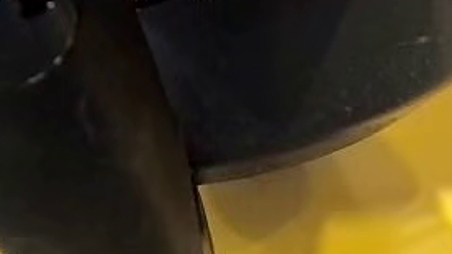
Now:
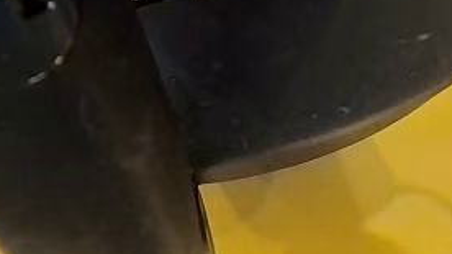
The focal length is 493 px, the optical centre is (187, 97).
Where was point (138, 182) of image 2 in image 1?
on the gripper
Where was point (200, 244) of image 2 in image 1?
on the gripper
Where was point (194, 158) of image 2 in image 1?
on the gripper
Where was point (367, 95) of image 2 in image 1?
on the gripper
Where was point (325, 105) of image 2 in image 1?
on the gripper
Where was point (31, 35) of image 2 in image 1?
on the gripper
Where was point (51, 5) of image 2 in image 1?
on the gripper
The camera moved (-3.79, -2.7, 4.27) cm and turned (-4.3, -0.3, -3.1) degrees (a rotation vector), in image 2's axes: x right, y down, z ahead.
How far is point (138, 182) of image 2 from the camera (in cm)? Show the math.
Same point in image 1: it moves with the camera, so can't triangulate
Depth ~ 6.6 cm
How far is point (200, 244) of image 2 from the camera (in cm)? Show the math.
Same point in image 1: it moves with the camera, so can't triangulate
Depth ~ 8.0 cm
